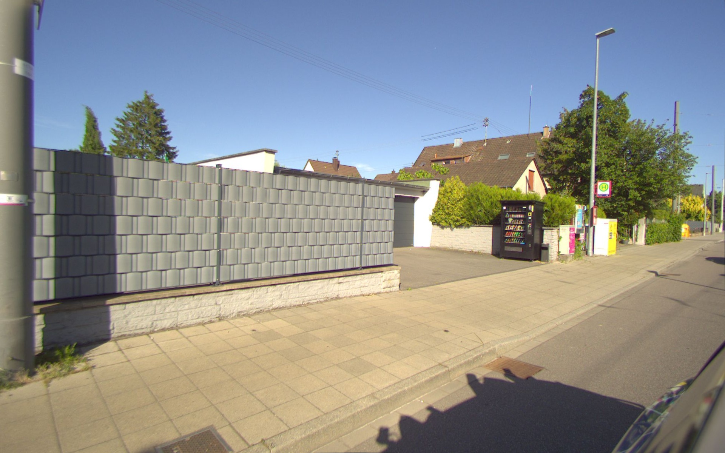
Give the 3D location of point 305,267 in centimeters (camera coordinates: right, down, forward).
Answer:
(-78, 66, 566)

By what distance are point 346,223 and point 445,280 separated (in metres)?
3.12

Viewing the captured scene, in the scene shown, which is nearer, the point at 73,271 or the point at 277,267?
the point at 73,271

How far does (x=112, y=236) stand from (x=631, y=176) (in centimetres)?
2536

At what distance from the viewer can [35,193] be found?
3.53 m

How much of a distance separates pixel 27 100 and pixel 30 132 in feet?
0.79

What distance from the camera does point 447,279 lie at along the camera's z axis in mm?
8285

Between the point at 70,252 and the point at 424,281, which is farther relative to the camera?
the point at 424,281

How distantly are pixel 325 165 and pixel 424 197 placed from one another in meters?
41.7

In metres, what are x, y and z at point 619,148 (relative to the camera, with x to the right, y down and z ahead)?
(15.55, -4.19, 22.24)

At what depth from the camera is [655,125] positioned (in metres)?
20.5

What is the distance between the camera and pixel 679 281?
10.1 m

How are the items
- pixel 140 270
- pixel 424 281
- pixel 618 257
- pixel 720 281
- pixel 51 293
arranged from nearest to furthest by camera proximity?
pixel 51 293
pixel 140 270
pixel 424 281
pixel 720 281
pixel 618 257

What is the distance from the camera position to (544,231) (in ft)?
42.4

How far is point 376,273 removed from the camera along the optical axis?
6.70m

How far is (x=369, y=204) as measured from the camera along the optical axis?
656 centimetres

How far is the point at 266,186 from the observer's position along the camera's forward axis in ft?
17.0

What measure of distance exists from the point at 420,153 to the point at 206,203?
4637cm

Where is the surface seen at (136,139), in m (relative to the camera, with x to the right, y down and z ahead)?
(-31.24, -11.22, 52.97)

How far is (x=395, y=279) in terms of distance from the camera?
275 inches

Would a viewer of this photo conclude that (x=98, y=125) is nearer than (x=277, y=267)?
No

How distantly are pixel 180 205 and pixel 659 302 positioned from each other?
8.72 metres

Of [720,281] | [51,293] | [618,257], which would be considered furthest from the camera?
[618,257]
